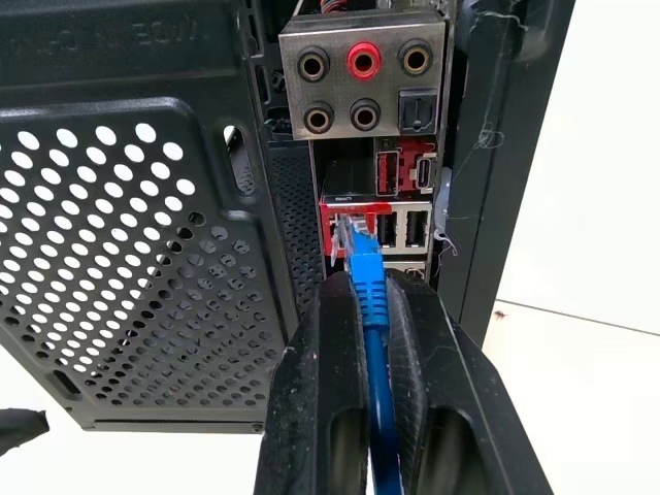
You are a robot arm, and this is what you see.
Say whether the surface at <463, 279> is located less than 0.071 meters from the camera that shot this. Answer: no
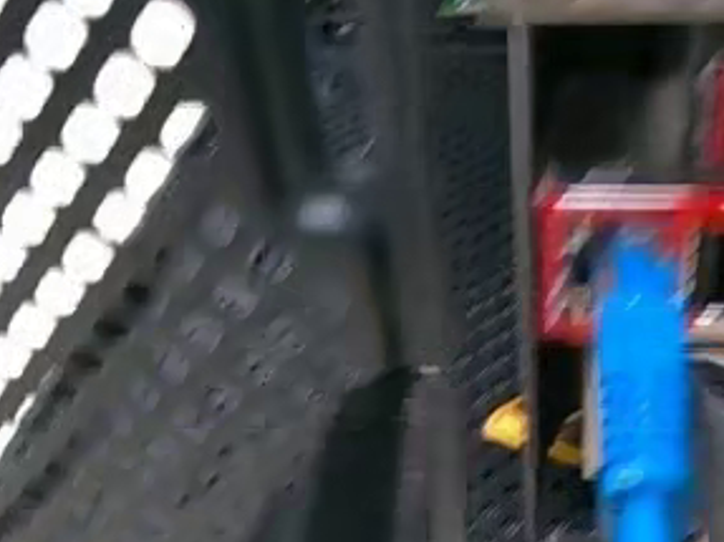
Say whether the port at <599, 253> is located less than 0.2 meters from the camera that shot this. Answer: yes
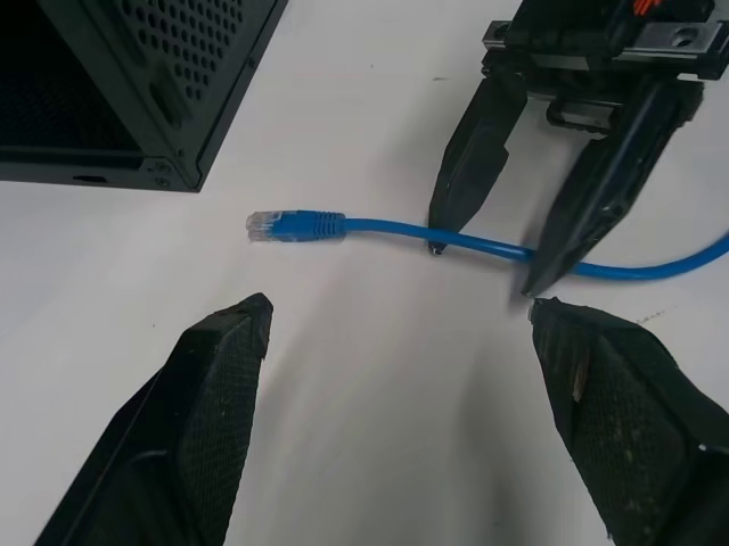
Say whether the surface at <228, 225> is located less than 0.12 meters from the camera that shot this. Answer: no
